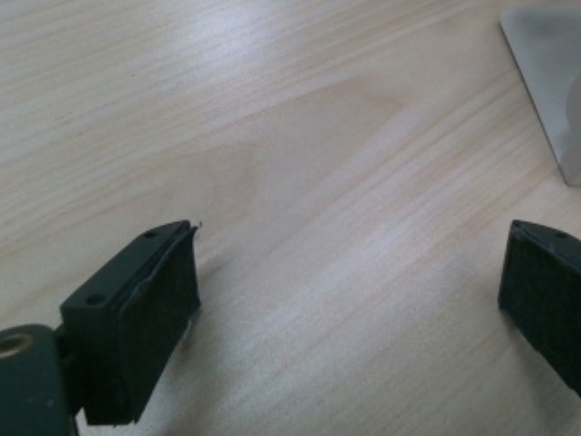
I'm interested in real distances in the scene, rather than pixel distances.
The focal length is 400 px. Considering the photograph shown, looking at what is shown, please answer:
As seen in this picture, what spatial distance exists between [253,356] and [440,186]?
0.074 m

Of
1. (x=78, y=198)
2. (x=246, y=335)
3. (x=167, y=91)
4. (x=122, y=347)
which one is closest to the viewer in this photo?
(x=122, y=347)

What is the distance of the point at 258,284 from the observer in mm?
107

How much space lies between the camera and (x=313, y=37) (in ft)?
0.508

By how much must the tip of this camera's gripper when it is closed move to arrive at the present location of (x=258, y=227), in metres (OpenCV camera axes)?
(-0.024, -0.005, 0.002)

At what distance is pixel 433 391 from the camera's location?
92 millimetres

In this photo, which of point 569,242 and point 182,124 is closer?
point 569,242

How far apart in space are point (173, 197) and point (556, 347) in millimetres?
103

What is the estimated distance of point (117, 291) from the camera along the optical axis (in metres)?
0.062

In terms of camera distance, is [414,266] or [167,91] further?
[167,91]

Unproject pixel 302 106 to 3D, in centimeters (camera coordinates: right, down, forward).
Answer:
(0.4, -3.9, 13.7)

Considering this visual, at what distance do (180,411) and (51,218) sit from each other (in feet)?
0.225

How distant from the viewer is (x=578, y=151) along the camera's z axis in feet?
0.358

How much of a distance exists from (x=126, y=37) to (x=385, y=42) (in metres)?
0.102

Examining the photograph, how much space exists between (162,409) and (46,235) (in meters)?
0.061

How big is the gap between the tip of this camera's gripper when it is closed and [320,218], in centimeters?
1.0

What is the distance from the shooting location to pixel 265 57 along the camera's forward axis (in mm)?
150

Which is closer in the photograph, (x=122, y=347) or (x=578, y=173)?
(x=122, y=347)

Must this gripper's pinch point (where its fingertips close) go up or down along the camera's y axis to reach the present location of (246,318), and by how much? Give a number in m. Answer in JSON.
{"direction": "down", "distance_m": 0.018}

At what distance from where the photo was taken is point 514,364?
0.307 ft

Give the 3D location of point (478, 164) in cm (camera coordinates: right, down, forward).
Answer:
(6.0, -1.7, 12.3)

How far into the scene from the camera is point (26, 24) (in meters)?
0.164

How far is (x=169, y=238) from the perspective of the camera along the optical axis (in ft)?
0.267

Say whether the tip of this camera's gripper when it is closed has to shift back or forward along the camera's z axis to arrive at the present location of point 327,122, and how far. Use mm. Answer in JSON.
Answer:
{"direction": "forward", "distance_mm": 20}

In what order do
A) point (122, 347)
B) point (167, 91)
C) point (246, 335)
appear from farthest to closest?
1. point (167, 91)
2. point (246, 335)
3. point (122, 347)

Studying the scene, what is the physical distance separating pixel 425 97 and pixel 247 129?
0.209ft

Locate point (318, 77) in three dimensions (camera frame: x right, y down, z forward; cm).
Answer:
(1.0, -5.2, 14.4)
